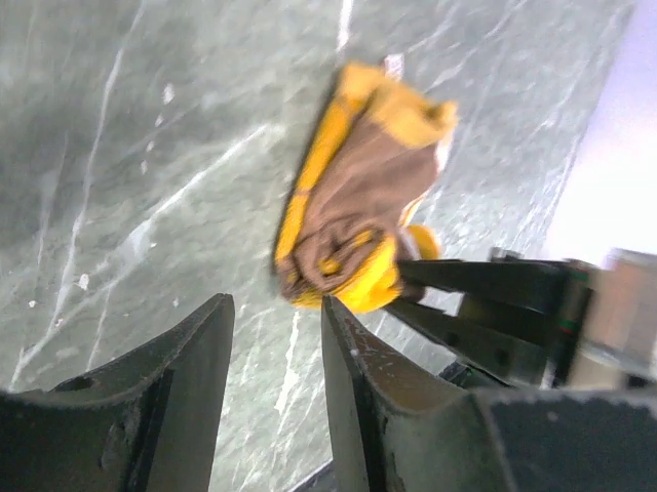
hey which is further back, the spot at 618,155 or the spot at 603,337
Ranking the spot at 618,155 and the spot at 603,337 by depth, the farther comes out as the spot at 618,155.
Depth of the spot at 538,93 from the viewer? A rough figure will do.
From where the picture was taken, the spot at 538,93 is about 48 cm away.
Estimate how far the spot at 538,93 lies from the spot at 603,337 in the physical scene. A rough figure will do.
From the spot at 603,337 to the spot at 538,93 it is 39 cm.
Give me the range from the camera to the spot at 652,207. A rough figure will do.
From the lens, the spot at 652,207 is about 70 cm away.
